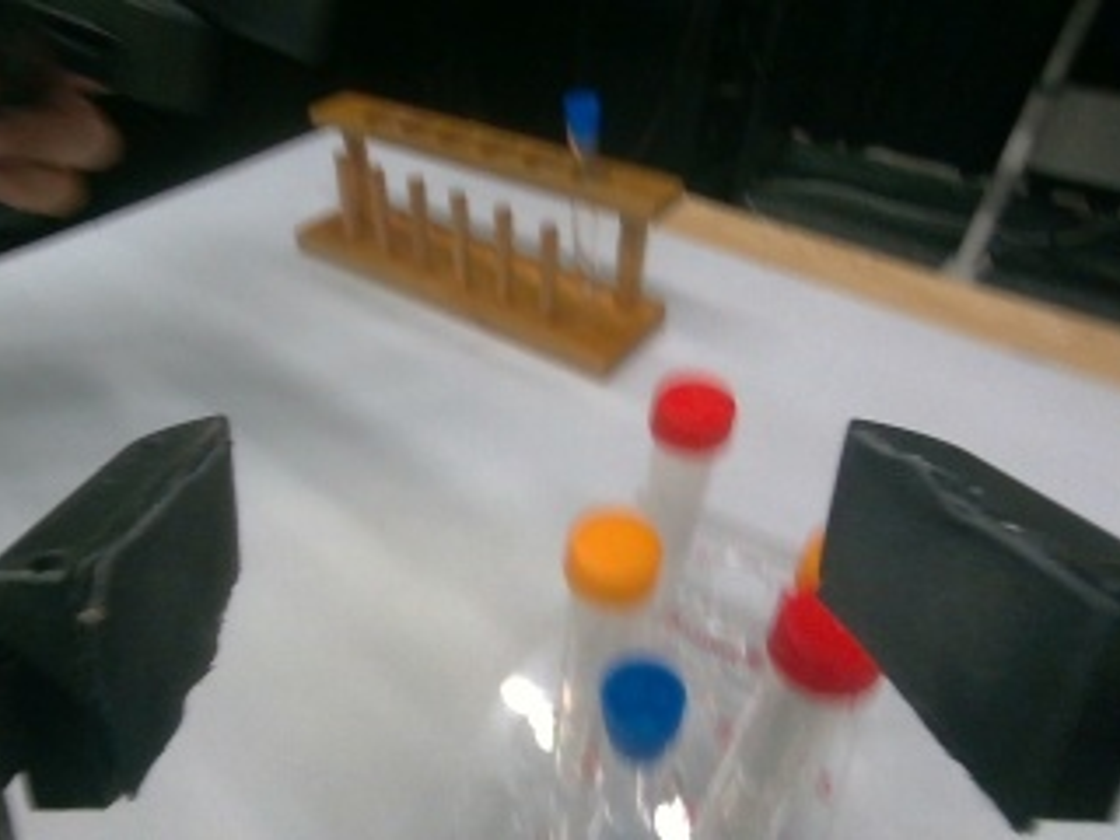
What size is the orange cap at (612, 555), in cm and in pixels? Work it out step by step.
Real span: about 2.1 cm
Edge pixels: (612, 509), (612, 603)
Span in the image = 603 - 509 = 94 px
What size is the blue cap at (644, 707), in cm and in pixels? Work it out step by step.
Real span: about 1.9 cm
Edge pixels: (644, 659), (644, 761)
Span in the image = 761 - 659 = 102 px
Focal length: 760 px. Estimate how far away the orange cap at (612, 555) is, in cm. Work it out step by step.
Depth = focal length * real span / span in the image = 760 * 2.1 / 94 = 17.0 cm
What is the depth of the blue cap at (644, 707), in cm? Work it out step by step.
Depth = focal length * real span / span in the image = 760 * 1.9 / 102 = 14.2 cm
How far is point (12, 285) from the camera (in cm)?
49.3
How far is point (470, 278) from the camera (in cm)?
44.7
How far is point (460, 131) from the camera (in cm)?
44.5
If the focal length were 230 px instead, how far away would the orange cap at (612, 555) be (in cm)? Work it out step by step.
Depth = focal length * real span / span in the image = 230 * 2.1 / 94 = 5.1 cm
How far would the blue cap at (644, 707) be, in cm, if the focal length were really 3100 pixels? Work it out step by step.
Depth = focal length * real span / span in the image = 3100 * 1.9 / 102 = 57.7 cm
